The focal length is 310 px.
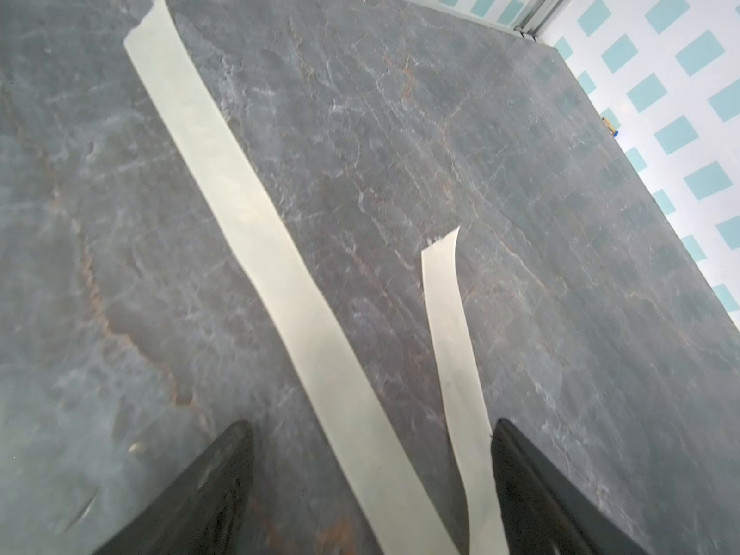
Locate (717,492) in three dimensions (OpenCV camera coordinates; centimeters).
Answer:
(23.1, 13.3, 21.1)

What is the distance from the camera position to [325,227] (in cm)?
15.0

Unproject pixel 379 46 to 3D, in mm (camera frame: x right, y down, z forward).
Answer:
(7, -160, 224)

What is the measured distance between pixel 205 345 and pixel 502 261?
0.170m

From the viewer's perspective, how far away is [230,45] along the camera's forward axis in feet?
0.535

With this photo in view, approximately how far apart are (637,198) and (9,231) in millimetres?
474

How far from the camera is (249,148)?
14.7cm

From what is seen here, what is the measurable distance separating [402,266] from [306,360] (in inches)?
2.61

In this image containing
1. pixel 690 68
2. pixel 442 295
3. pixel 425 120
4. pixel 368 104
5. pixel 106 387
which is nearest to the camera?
pixel 106 387

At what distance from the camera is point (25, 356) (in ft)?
0.299

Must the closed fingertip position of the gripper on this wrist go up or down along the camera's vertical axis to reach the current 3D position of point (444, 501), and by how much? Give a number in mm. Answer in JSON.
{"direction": "down", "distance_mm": 38}

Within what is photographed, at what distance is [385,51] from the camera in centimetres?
22.5

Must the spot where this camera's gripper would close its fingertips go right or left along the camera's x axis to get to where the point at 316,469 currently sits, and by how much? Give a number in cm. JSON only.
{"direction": "left", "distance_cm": 1.9}

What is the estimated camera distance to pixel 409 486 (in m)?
0.126

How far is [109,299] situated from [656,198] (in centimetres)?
53.9

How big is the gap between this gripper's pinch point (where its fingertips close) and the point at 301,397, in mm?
35

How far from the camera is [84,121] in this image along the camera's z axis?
0.119m

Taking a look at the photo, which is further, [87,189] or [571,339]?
[571,339]

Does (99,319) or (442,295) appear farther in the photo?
(442,295)

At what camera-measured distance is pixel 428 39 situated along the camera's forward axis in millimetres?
261

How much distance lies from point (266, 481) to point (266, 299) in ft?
0.194

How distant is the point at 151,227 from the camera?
0.117 meters

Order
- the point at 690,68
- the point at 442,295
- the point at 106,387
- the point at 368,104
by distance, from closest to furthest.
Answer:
the point at 106,387
the point at 442,295
the point at 368,104
the point at 690,68

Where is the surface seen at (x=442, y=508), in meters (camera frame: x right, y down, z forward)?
(0.029, 0.086, 0.128)

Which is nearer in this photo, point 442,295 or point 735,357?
point 442,295

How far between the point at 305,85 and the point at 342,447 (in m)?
0.176

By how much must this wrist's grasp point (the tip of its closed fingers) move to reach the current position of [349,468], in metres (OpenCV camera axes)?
(-0.007, 0.019, 0.022)
